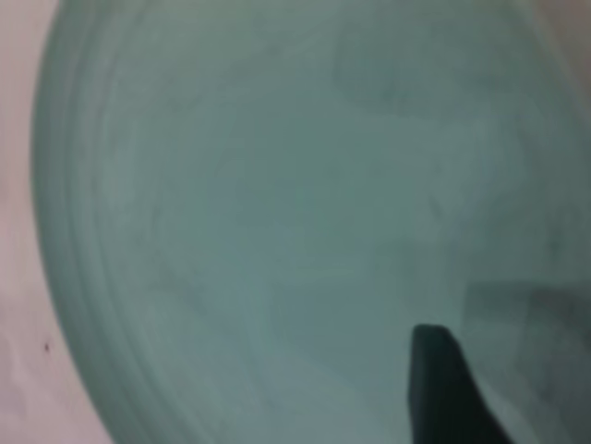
- How far off is the spot at pixel x=162, y=80 from whoever took this picture? [millimeters] Return JSON.
- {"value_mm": 182}
- Give an estimate of the distance between the spot at pixel x=378, y=84 and the spot at pixel x=426, y=268. [millimeters] Return JSON.
- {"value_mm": 47}
- What's the depth of the spot at pixel x=299, y=230 in this frame? [millimeters] Return JSON.
- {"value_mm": 162}
- Give me the depth of the spot at pixel x=159, y=362. [millimeters] Return JSON.
- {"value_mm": 217}
